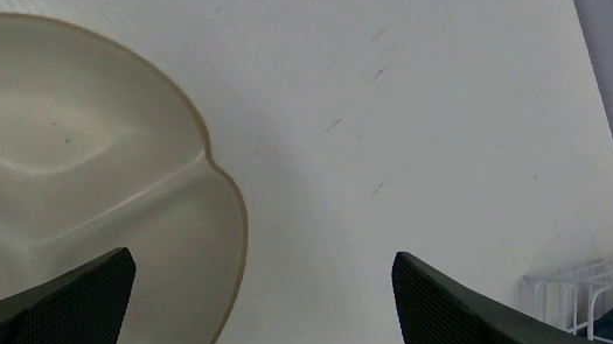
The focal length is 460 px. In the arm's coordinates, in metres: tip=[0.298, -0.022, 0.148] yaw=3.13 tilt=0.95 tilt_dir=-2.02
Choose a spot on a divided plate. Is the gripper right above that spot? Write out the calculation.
Divided plate: at (35, 154)
Where the gripper would land: (150, 221)
Gap right in the picture ≈ -0.059 m
Gap up in the picture ≈ 0.037 m
Picture right, in the arm's axes = (cos(yaw), sin(yaw)) = (cos(3.13), sin(3.13)) = (-1.000, 0.012)
Picture up, in the arm's axes = (-sin(yaw), cos(yaw)) = (-0.012, -1.000)
Move = gap right × picture right + gap up × picture up = -0.059 × (-1.000, 0.012) + 0.037 × (-0.012, -1.000) = (0.059, -0.038) m
Goal = tip + move = (0.298, -0.022) + (0.059, -0.038) = (0.357, -0.060) m
Length of the move = √(0.059² + (-0.038)²) = 0.070 m
Lined up (within 0.02 m)? 0.070 ≥ 0.02, so no
